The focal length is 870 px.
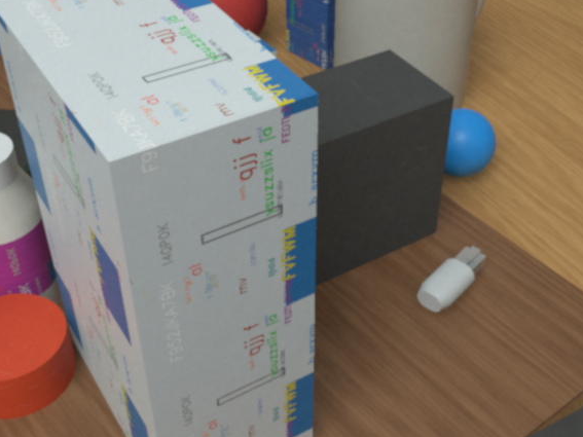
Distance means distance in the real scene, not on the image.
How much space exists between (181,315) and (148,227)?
0.132 ft

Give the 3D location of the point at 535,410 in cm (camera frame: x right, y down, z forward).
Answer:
(10.7, 8.4, 37.8)

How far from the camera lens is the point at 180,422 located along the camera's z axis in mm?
309

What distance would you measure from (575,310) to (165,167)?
260 mm

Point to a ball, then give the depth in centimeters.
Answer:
[469,143], 48.1 centimeters

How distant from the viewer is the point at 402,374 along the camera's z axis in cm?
39.4

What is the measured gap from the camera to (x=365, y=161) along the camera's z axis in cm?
40.3

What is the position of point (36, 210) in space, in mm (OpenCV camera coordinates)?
(-113, -4, 392)

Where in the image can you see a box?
[173,208]

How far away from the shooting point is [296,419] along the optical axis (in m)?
0.348

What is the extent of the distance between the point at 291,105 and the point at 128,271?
6.8cm

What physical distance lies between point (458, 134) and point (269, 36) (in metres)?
0.209

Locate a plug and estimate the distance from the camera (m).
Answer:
[450,280], 0.421 m

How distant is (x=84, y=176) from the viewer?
0.261 metres

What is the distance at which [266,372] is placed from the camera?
1.049ft

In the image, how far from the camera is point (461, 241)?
46.2cm

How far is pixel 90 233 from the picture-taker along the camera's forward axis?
28.4 centimetres
